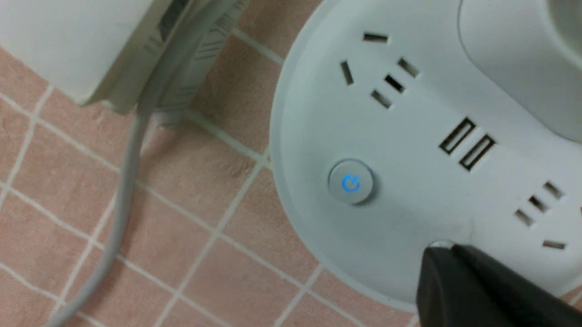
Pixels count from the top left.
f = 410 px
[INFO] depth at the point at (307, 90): 14.2 centimeters
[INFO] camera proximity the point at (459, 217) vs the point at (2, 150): the point at (459, 217)
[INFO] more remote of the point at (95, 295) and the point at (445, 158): the point at (95, 295)
